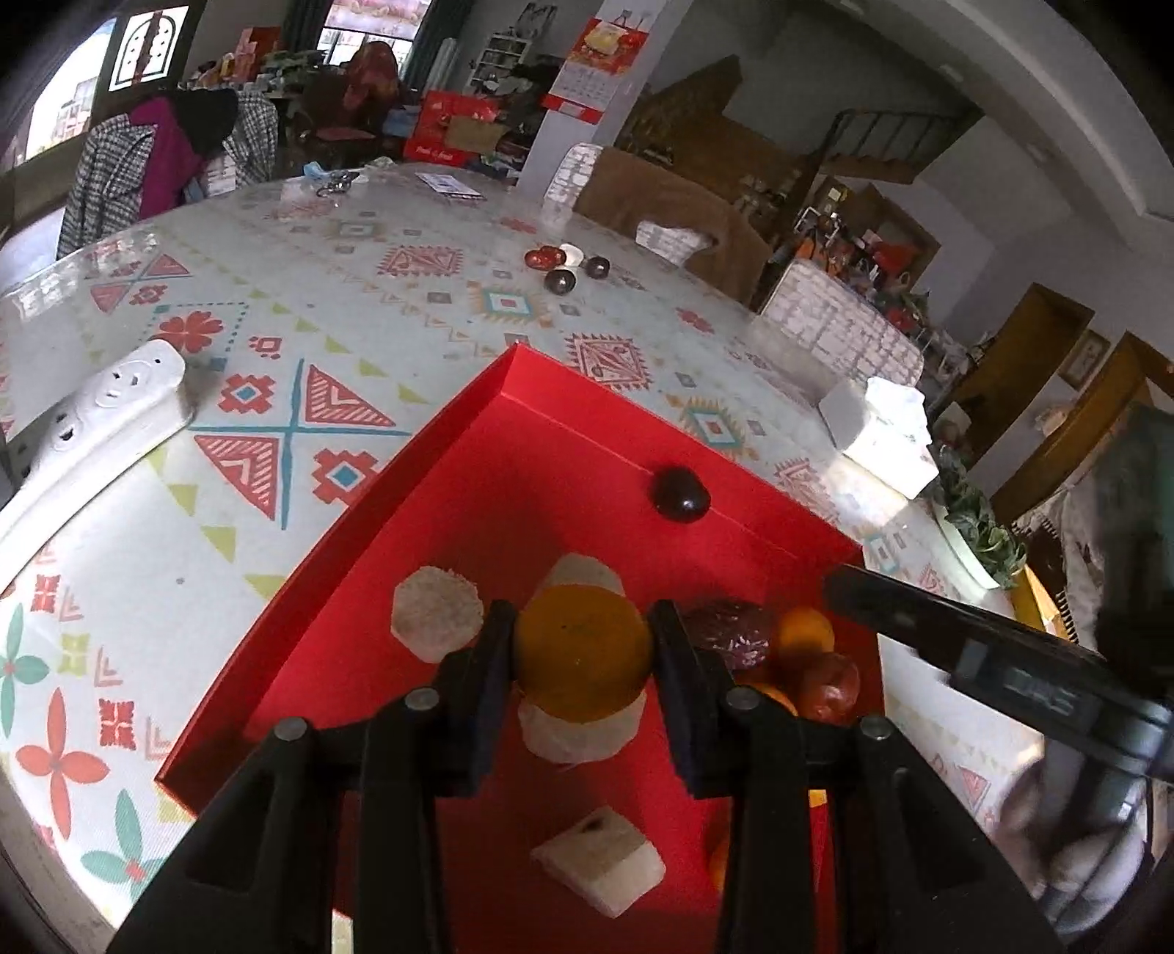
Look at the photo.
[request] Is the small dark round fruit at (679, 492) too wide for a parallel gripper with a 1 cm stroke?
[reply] yes
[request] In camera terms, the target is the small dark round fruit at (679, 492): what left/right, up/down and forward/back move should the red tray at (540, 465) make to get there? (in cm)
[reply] 6.6 cm right, then 1.2 cm down, then 0.1 cm forward
